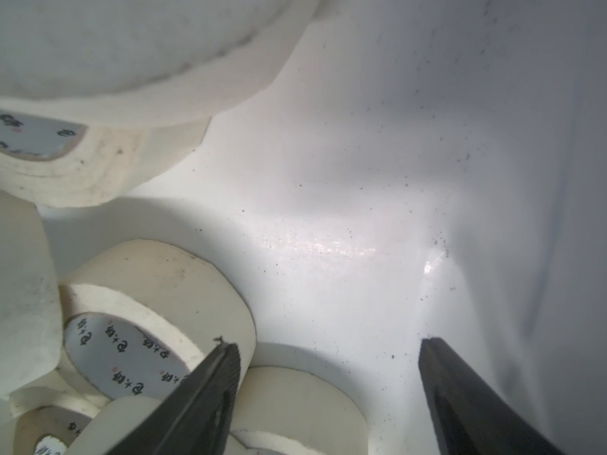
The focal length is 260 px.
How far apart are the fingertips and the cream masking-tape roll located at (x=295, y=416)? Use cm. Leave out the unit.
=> 7.5
